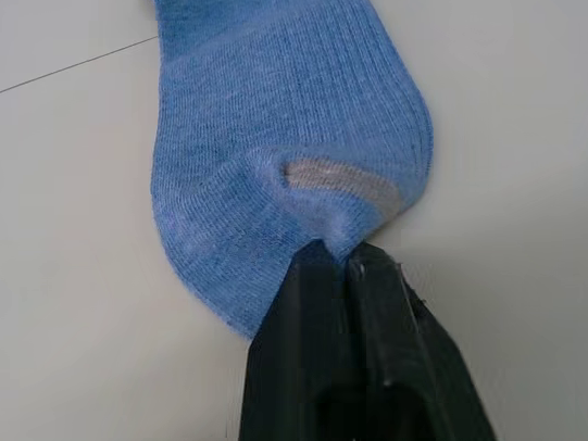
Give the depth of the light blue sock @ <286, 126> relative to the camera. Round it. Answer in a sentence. From the lens, the light blue sock @ <286, 126> is about 5 inches away.
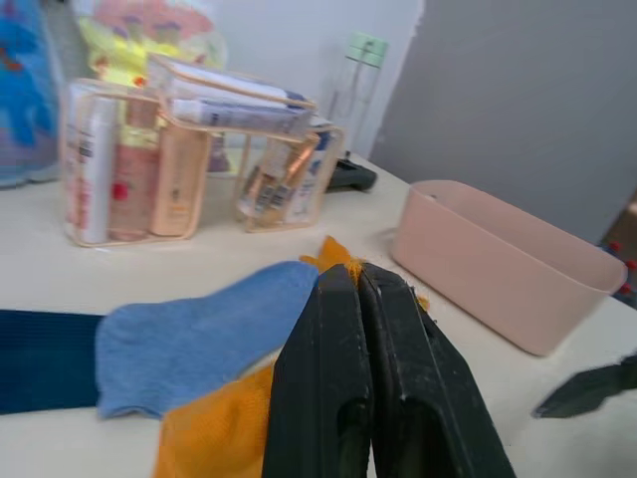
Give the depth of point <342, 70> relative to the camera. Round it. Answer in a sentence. From the lens, point <342, 70> is about 28 inches away.
